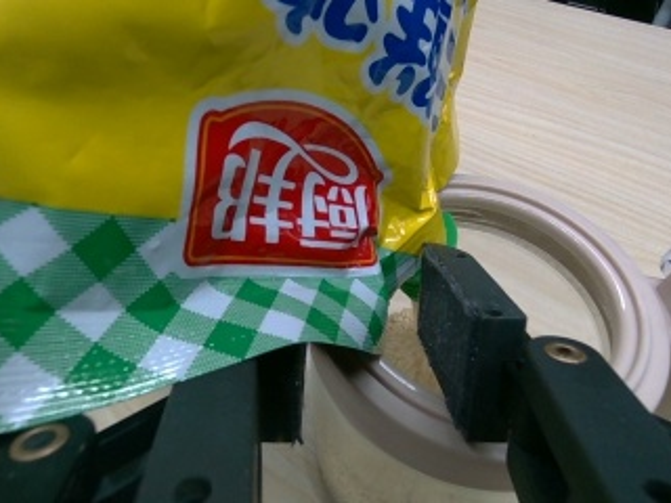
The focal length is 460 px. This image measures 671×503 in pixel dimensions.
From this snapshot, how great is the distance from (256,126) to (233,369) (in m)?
0.043

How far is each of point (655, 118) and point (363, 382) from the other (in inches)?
14.28

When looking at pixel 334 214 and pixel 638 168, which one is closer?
pixel 334 214

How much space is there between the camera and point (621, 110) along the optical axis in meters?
0.343

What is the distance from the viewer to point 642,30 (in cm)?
44.3

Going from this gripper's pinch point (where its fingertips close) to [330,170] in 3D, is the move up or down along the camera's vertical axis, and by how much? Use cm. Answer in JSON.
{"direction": "up", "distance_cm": 2.3}

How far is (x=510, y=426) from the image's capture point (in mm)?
71

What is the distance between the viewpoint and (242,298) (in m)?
0.072

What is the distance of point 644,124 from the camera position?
1.080 ft

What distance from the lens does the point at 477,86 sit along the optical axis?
1.184 ft

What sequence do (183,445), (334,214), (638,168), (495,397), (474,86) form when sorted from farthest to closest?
(474,86) → (638,168) → (334,214) → (495,397) → (183,445)

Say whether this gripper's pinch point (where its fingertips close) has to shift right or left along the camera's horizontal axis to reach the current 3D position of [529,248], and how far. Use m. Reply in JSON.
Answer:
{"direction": "right", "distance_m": 0.048}

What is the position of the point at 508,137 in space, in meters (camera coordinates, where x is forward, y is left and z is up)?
(0.314, -0.118, 0.078)

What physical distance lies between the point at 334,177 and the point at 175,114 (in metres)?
0.033

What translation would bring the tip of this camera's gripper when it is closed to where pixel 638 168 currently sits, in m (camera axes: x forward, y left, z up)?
(0.181, -0.187, 0.059)

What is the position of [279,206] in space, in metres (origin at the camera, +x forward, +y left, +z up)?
(0.088, 0.011, 0.009)

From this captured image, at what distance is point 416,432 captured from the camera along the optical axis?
7.5 centimetres

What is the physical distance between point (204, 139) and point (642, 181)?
300 millimetres

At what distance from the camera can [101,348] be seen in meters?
0.061

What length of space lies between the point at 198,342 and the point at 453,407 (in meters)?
0.042

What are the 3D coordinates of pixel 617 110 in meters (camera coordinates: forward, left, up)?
(0.343, -0.210, 0.106)

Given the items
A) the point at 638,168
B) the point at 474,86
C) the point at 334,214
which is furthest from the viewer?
the point at 474,86

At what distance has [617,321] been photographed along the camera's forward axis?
103mm

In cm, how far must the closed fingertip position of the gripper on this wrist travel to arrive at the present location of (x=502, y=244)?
4.7

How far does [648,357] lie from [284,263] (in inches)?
3.05

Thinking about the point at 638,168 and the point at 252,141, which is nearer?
the point at 252,141
